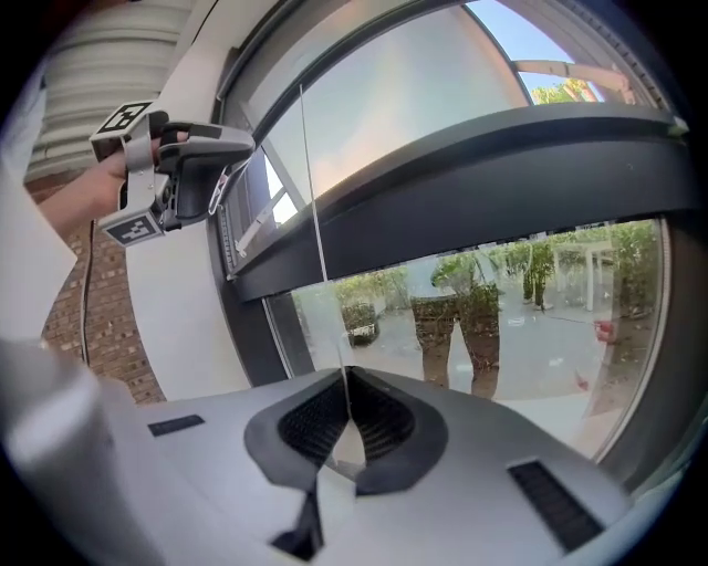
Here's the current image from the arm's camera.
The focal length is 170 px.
direct distance the surface at (276, 249)–the surface at (287, 354):
15.8 inches
depth to the surface at (226, 181):
6.4 inches
sensor-to-surface at (287, 354) distance:
20.1 inches
the surface at (279, 239) depth estimate:
8.8 inches
